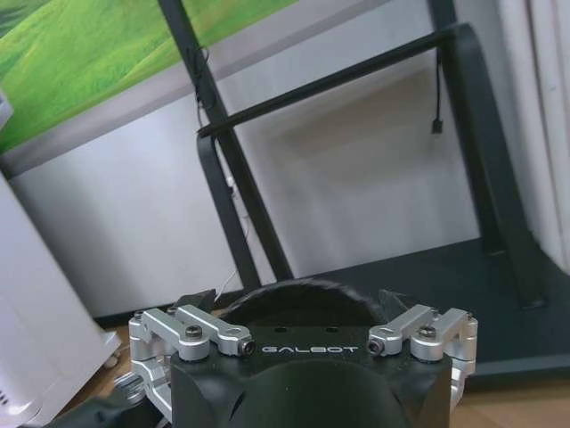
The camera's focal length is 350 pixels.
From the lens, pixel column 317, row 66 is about 0.863 m away.
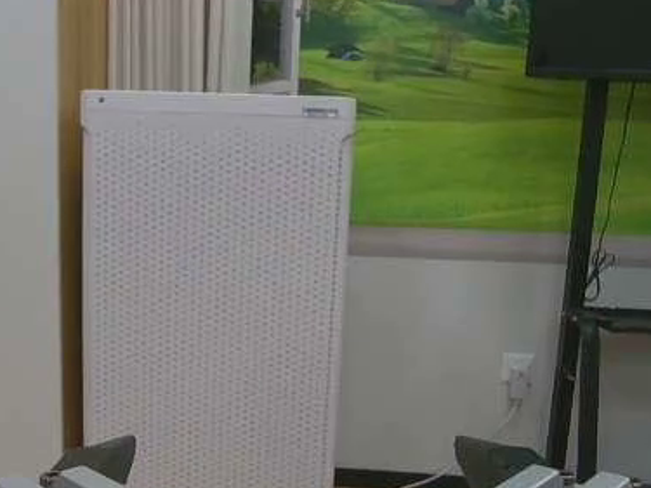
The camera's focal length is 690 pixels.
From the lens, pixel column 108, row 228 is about 1.397 m away.
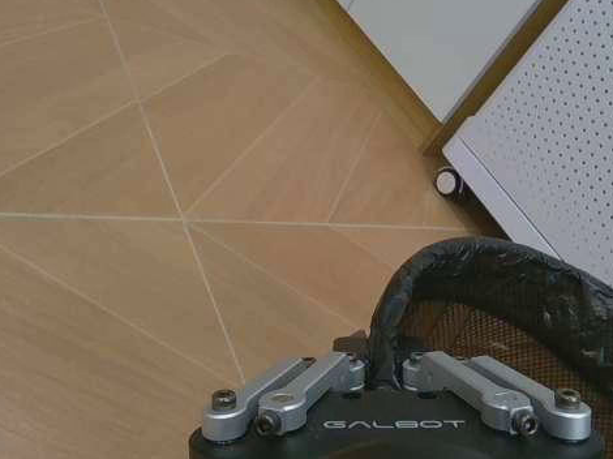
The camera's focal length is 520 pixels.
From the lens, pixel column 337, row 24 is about 1.272 m away.
